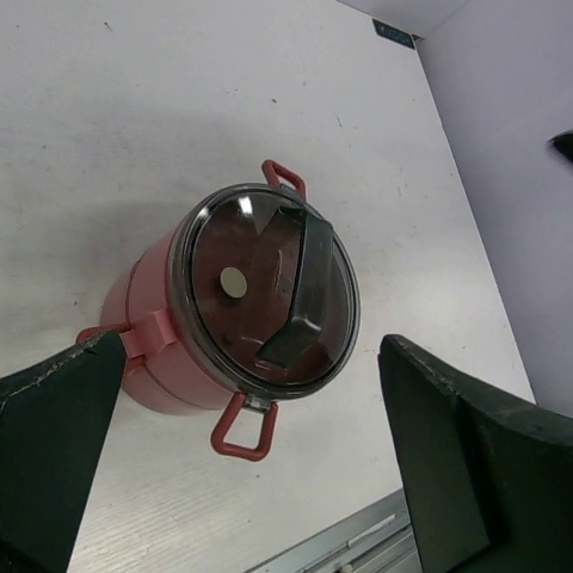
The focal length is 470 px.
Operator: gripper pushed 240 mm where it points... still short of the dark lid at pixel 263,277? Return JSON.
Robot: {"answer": false}
